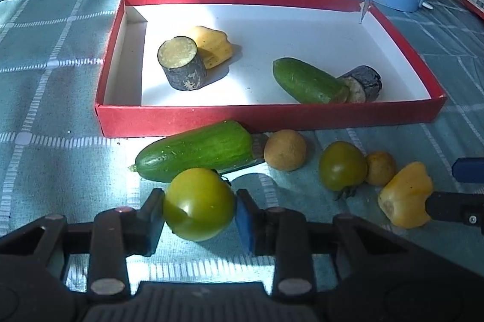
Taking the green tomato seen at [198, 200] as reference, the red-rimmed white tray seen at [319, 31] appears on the right side in the photo.
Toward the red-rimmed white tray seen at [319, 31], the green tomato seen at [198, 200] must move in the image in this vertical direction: up.
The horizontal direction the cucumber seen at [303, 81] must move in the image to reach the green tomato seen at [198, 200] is left.
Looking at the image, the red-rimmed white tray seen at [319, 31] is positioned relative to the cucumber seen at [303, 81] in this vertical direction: up.
